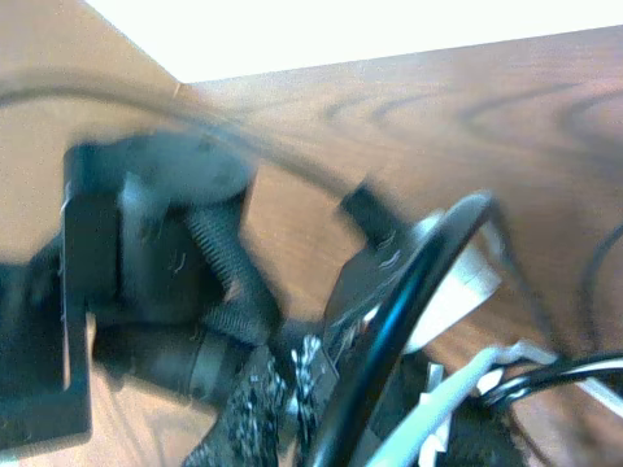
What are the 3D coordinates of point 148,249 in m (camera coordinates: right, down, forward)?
(-0.060, 0.006, 0.150)

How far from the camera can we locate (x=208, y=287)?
0.549ft

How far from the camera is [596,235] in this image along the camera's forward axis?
1.103 feet

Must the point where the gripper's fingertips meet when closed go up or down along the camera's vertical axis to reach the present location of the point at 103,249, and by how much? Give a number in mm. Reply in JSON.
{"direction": "up", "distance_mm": 28}

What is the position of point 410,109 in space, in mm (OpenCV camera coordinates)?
(115, -145, 503)

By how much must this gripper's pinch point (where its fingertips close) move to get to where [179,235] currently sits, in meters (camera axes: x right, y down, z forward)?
(-0.040, -0.034, 0.055)

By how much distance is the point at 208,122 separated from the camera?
79.0 centimetres

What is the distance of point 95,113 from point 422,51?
0.658m

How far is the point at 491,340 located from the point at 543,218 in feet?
0.363

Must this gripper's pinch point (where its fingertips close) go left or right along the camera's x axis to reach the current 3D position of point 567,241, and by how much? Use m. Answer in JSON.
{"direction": "right", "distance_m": 0.208}

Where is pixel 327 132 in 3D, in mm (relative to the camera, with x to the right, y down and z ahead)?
(20, -136, 572)

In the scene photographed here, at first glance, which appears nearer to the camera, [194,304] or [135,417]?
[194,304]

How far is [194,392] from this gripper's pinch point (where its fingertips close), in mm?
106

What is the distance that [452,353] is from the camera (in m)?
0.357

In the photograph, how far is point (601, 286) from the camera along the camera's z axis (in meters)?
0.319

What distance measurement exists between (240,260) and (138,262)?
39 mm

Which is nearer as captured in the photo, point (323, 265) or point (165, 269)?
point (165, 269)

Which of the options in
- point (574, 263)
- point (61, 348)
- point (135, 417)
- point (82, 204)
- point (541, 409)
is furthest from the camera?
point (135, 417)

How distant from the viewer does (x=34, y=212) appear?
799 mm

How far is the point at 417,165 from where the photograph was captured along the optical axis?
46.2cm

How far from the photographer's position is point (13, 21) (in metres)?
0.703

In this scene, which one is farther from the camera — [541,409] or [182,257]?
[541,409]

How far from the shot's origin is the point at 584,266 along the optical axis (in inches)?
13.04

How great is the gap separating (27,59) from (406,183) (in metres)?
0.732

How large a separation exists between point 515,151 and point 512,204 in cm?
5.5

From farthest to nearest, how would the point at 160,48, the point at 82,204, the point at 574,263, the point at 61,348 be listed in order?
the point at 160,48 → the point at 574,263 → the point at 61,348 → the point at 82,204

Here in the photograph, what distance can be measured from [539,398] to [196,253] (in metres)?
0.278
